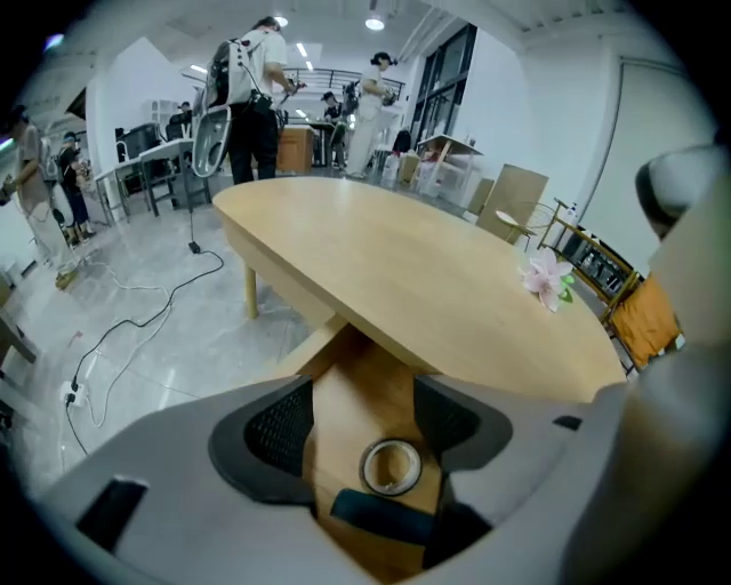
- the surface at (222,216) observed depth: 0.228 m
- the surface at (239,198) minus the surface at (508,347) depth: 0.158 m
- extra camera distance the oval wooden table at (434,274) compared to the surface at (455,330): 0.051 m
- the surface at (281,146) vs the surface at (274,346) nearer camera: the surface at (274,346)
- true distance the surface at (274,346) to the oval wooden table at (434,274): 0.599 m
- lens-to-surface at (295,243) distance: 0.173 m
